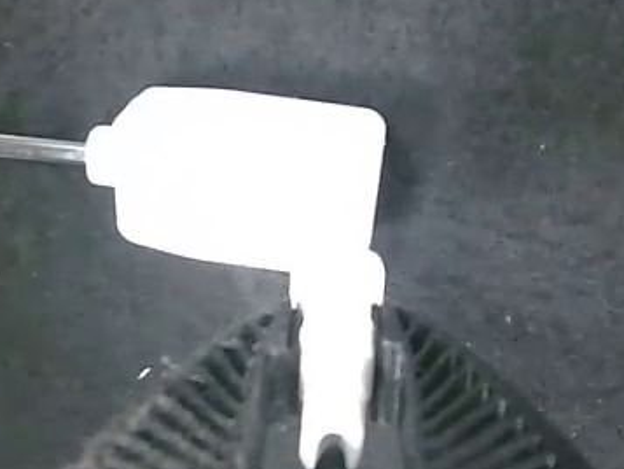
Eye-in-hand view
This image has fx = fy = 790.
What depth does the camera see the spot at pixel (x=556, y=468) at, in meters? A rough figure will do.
I'd estimate 0.09 m.
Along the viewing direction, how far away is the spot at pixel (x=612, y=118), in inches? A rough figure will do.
6 in or so.
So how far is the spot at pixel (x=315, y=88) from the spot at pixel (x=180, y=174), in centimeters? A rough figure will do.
I get 3 cm.
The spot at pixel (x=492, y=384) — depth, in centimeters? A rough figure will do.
Estimated at 11 cm.
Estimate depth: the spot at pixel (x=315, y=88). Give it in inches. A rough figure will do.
The depth is 6 in.
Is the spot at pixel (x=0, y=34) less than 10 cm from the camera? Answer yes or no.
no
